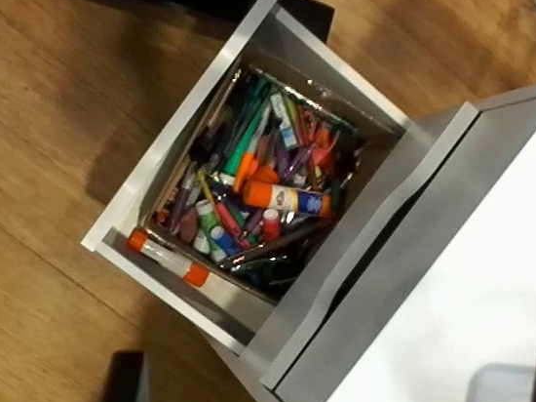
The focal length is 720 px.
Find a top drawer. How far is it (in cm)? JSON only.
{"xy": [231, 314], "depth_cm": 83.6}
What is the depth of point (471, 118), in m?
0.664
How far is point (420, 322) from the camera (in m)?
0.521
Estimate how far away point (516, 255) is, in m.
0.522
